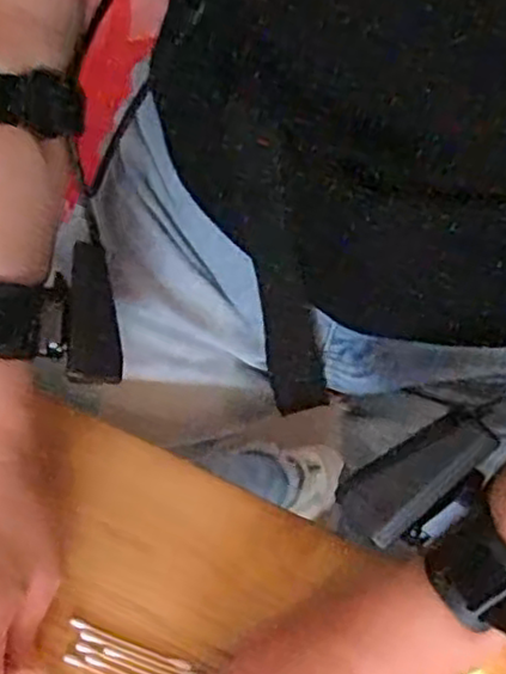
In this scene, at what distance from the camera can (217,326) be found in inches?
18.13

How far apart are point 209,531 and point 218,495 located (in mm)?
20

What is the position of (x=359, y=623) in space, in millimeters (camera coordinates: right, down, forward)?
(48, 129, 329)

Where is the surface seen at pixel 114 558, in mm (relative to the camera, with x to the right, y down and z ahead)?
(-74, 118, 388)

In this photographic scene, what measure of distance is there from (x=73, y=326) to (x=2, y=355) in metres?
0.04

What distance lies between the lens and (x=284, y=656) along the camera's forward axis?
0.34m

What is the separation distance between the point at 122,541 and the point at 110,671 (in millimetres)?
72

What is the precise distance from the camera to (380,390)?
1.408ft

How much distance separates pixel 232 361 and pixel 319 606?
0.569 feet

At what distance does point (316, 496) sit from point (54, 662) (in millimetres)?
506

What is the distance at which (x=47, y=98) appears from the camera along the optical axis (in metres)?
0.37

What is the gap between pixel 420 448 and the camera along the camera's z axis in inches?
13.46

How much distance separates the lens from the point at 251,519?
1.347ft

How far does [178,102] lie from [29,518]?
0.749ft

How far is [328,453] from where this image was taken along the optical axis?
0.85 metres

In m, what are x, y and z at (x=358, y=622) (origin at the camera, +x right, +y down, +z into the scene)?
(0.048, 0.128, 0.330)

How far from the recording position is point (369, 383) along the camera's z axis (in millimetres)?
429

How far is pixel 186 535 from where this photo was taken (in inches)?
15.79
